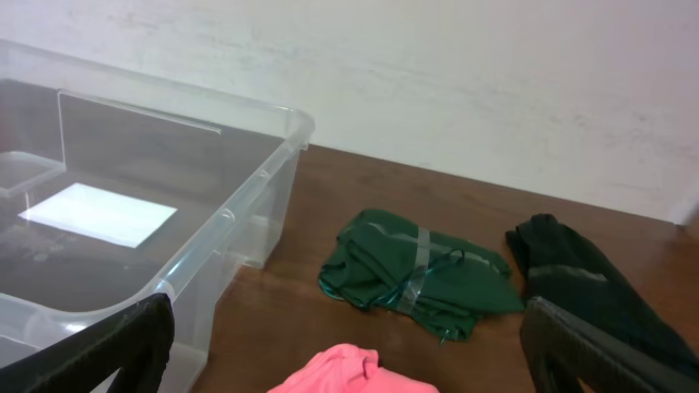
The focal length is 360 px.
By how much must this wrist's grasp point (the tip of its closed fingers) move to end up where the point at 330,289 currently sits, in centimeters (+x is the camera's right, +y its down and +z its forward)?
(-1.4, 5.2, 23.1)

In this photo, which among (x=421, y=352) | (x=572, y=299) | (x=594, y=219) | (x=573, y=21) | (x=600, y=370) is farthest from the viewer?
(x=594, y=219)

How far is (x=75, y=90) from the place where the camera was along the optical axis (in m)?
0.37

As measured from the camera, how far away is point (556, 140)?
57.4 centimetres

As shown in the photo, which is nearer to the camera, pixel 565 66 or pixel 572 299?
pixel 572 299

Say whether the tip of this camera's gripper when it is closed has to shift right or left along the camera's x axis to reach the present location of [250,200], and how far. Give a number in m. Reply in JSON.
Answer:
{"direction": "left", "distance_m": 0.057}

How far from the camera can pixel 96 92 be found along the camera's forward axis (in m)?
0.37

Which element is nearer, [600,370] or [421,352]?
[600,370]

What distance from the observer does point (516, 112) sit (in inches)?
22.05

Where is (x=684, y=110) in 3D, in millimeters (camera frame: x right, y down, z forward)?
(512, -128, 532)

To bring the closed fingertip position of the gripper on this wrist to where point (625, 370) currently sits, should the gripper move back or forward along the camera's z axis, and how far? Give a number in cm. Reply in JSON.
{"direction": "back", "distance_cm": 3.4}

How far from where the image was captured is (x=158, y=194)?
40.0 cm

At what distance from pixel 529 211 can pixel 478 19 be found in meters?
0.30

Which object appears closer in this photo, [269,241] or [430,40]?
[269,241]

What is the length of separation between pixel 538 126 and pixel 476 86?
0.403 ft

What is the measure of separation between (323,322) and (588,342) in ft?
0.85

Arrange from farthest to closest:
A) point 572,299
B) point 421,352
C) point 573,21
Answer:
1. point 573,21
2. point 572,299
3. point 421,352

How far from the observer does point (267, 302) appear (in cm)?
31.2

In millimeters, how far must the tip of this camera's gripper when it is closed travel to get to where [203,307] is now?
160

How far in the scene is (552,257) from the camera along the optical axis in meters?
0.39

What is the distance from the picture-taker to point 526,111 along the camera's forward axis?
0.56 metres

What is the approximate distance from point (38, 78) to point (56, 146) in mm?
78

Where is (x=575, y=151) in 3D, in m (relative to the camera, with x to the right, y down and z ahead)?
(0.377, -0.072, 0.580)

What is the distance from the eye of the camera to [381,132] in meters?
0.60

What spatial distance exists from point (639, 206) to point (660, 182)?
50mm

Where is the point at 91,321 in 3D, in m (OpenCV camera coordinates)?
(-0.092, 0.046, 0.126)

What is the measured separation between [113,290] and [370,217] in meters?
0.25
